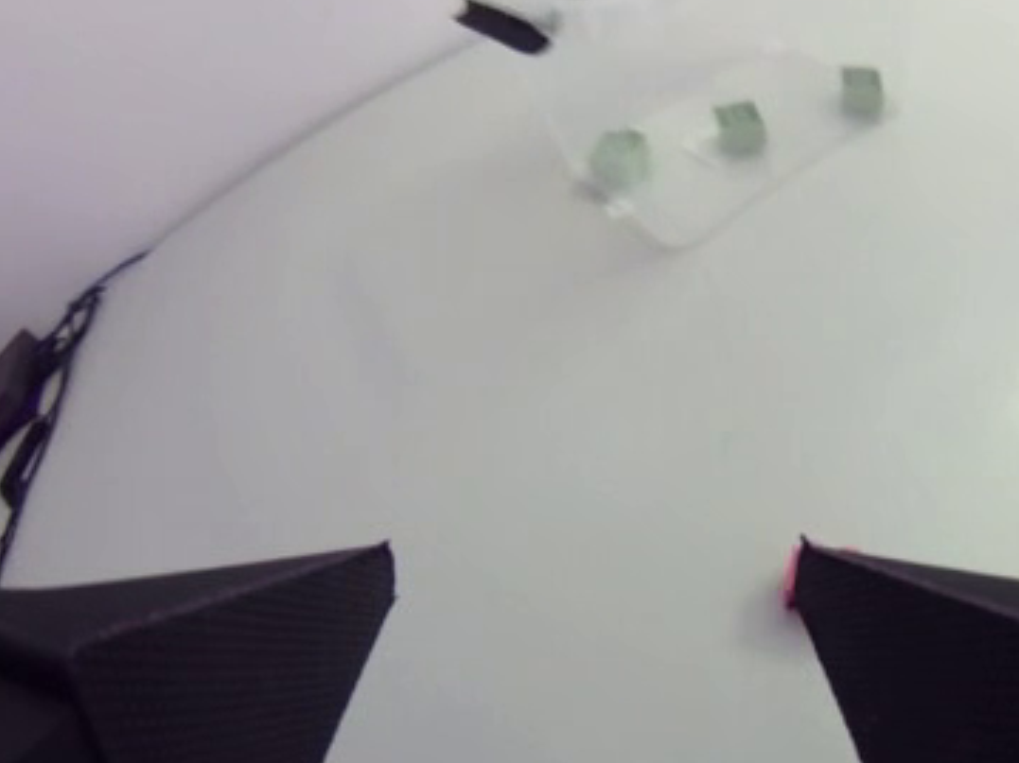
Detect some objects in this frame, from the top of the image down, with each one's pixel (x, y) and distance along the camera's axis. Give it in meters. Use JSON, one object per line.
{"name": "green cube", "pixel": [864, 95], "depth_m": 0.386}
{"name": "green cube", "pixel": [742, 129], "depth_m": 0.366}
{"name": "green cube", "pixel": [620, 160], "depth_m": 0.378}

